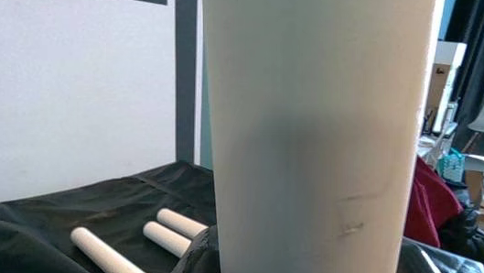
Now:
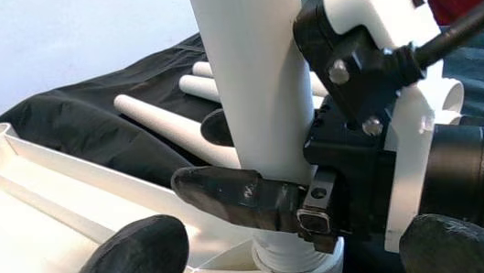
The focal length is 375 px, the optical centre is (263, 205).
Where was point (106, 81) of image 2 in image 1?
[60, 201]
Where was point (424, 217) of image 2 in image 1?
on the gripper
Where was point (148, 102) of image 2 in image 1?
[107, 241]
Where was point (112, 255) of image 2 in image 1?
on the gripper
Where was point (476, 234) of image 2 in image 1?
on the gripper
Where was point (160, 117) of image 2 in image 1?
out of view
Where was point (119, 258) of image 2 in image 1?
on the gripper
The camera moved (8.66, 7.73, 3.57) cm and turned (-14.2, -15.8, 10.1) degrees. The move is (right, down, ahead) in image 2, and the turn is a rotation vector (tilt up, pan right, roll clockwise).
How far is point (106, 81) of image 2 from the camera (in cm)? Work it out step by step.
Same point in image 1: (60, 201)
Lens distortion: small
Without the rotation = (60, 201) rotated by (14.2, 15.8, -10.1) degrees = (170, 136)
Disparity in x = 170 - 106 = 64 px
Pixels from centre = 170 - 263 = -93 px
Depth = (focal length * move right - pixels from centre * move ahead) / disparity = (375 * 8.66 - (-93) * 3.57) / 64 = (3247.5 - (-332.01)) / 64 = 3579.51 / 64 = 55.9 cm
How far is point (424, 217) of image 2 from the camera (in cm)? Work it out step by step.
Same point in image 1: it moves with the camera, so can't triangulate
Depth by eye ≈ 9.4 cm
